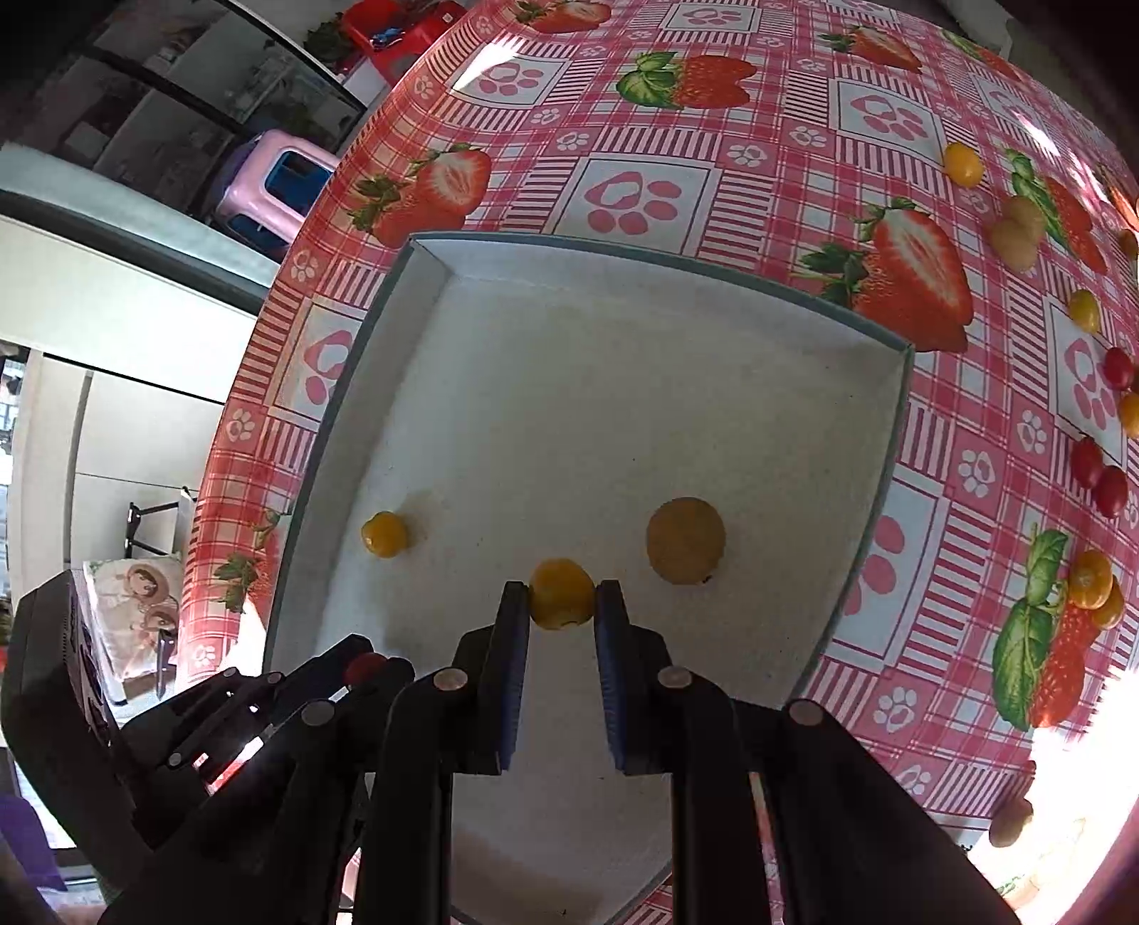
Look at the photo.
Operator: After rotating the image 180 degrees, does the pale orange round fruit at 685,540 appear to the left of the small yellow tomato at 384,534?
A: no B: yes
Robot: B
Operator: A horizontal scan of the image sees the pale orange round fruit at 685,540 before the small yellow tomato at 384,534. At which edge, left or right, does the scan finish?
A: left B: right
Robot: A
